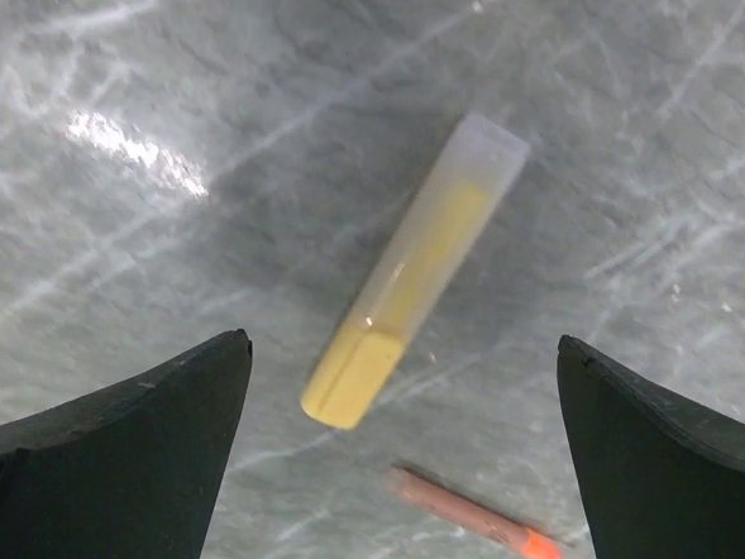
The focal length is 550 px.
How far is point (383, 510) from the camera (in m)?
0.242
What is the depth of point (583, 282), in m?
0.200
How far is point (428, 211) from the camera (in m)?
0.165
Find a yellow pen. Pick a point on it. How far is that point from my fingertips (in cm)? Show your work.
Where the fingertips would meet: pixel (402, 347), depth ≈ 14.9 cm
Yellow pen: pixel (476, 171), depth ≈ 16.2 cm
Ahead = object depth − fingertip depth = 16.2 − 14.9 = 1.3 cm
Right of the fingertips ≈ 2.1 cm
Down from the fingertips ≈ -5.0 cm
Total distance = √(ahead² + right² + down²) = √(1.3² + 2.1² + (-5.0)²) = 5.6 cm
